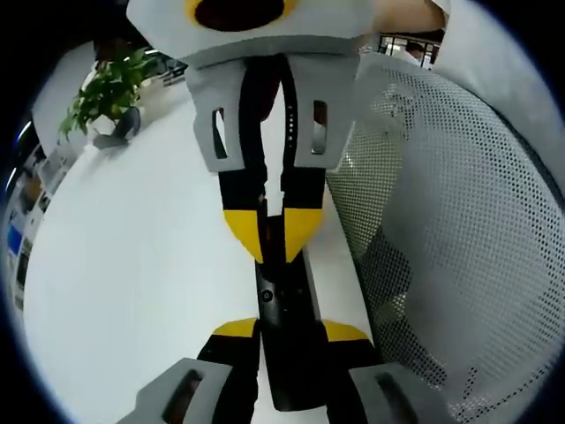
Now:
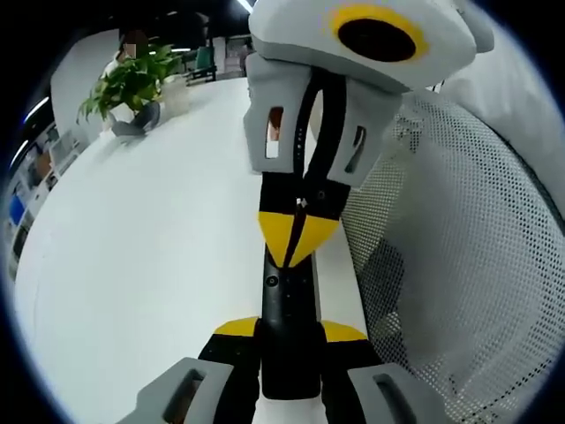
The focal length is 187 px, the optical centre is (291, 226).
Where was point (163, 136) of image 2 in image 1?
[146, 141]
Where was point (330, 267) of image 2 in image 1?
[327, 259]
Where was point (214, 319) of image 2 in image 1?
hidden
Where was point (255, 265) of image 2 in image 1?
[250, 266]
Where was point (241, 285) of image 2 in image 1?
[238, 289]
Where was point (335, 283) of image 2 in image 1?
[334, 276]
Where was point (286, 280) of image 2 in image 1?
[282, 279]
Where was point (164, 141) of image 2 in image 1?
[147, 147]
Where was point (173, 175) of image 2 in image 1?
[159, 181]
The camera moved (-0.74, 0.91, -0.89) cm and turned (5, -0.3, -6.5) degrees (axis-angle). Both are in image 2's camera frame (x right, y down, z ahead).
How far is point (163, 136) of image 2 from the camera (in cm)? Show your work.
Match in image 1: (146, 141)
Lens distortion: too large to triangulate
Estimated depth ≈ 34.6 cm
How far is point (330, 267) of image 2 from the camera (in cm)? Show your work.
Match in image 1: (327, 259)
Lens distortion: small
With the camera's turn undone = (327, 259) rotated by (-5, 0.3, 6.5) degrees = (324, 280)
Shift in y = 280 − 267 = 13 px
Pixels from centre = 280 − 226 = 54 px
Depth = (focal length × move down − pixels from centre × move ahead) / shift = (187 × 0.91 − 54 × (-0.89)) / 13 = (170.17 − (-48.06)) / 13 = 218.23 / 13 = 16.8 cm
